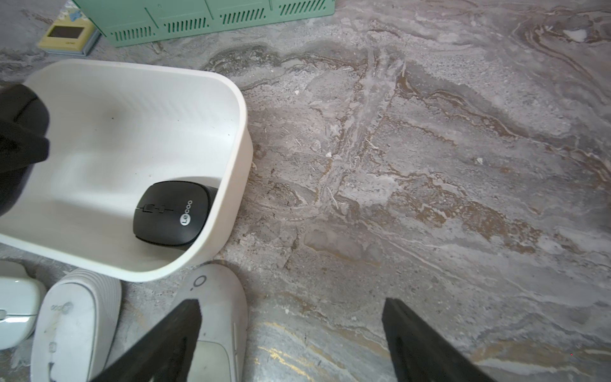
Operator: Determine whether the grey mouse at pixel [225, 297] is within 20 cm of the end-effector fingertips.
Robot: Yep
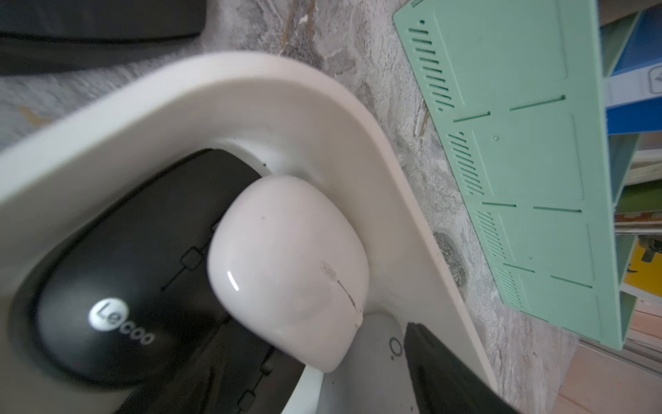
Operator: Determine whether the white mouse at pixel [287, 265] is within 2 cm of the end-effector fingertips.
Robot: Nope
